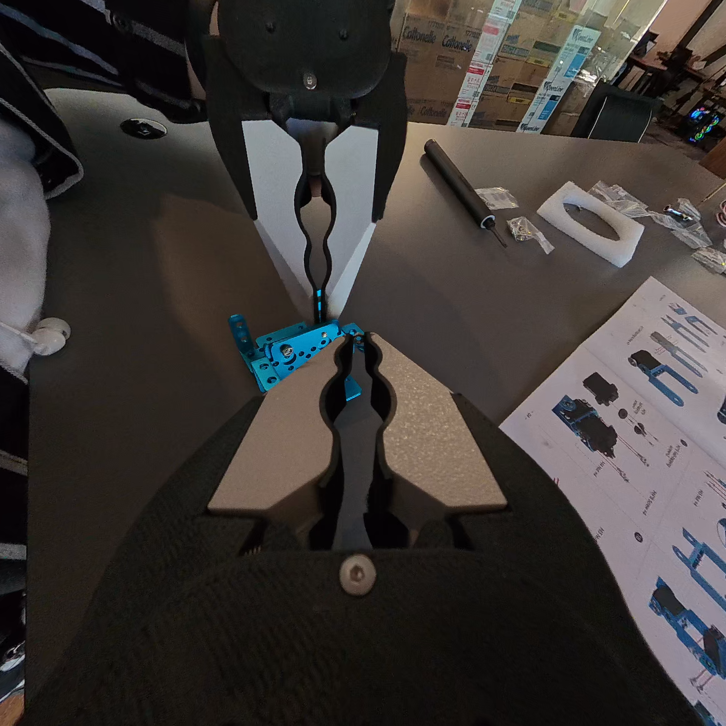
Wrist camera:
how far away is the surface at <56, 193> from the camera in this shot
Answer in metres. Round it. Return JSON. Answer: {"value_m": 0.20}
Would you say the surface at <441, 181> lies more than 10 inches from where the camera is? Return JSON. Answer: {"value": true}
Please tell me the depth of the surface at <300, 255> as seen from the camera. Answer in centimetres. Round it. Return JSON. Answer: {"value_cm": 15}
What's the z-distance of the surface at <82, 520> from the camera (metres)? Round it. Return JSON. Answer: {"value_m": 0.12}
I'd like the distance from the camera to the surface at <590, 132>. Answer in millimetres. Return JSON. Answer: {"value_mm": 1620}
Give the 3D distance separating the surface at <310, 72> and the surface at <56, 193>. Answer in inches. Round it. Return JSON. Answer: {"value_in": 8}
